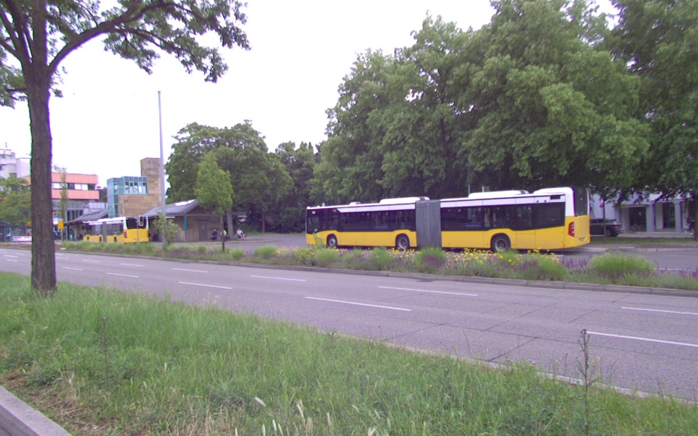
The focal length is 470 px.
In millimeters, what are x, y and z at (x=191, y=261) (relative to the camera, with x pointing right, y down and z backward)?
(-8955, 2388, -26305)

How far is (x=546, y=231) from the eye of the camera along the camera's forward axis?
22.3 m

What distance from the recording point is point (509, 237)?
76.8 feet

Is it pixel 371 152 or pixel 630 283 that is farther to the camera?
pixel 371 152

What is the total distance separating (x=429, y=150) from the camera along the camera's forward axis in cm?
3250

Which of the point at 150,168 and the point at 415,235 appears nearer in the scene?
the point at 415,235

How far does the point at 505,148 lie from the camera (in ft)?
85.9

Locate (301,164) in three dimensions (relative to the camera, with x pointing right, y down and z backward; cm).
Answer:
(-752, -813, -7446)

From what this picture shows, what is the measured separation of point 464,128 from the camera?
3027cm

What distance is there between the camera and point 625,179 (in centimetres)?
2454

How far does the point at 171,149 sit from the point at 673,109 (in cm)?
4217

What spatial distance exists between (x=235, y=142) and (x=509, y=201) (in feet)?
107

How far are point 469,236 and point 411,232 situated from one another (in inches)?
141

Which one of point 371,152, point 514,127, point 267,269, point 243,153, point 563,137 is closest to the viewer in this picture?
point 267,269

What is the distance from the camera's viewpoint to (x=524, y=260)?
14739mm

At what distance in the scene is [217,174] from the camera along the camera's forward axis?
2594 cm

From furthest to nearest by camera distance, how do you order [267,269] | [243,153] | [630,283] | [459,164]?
[243,153], [459,164], [267,269], [630,283]

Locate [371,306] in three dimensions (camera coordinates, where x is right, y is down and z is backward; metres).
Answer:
(0.46, 1.76, -9.67)

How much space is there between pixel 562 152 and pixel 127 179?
2300 inches

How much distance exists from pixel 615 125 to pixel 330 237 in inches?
689

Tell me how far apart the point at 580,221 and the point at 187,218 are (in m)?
42.7

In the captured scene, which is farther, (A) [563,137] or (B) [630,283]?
(A) [563,137]

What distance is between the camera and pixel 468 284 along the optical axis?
1443 centimetres
